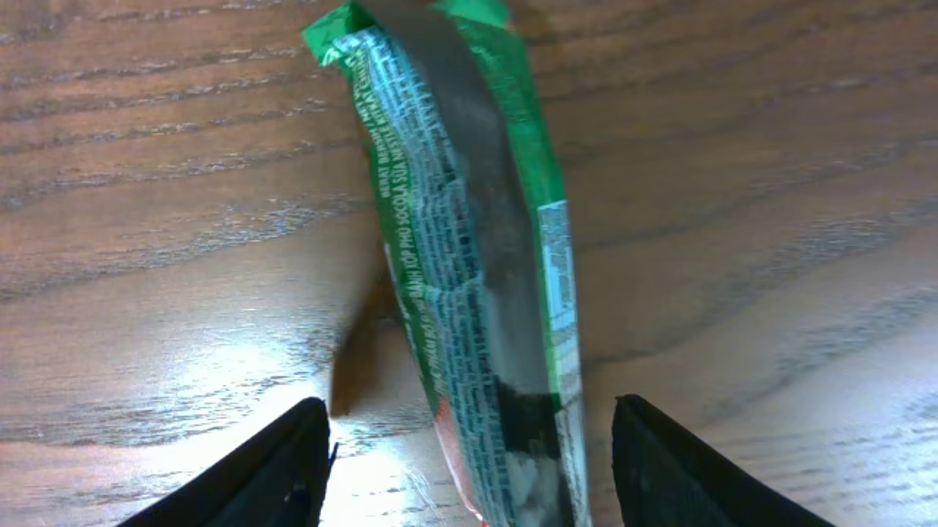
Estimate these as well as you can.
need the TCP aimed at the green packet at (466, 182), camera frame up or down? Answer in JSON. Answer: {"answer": "up"}
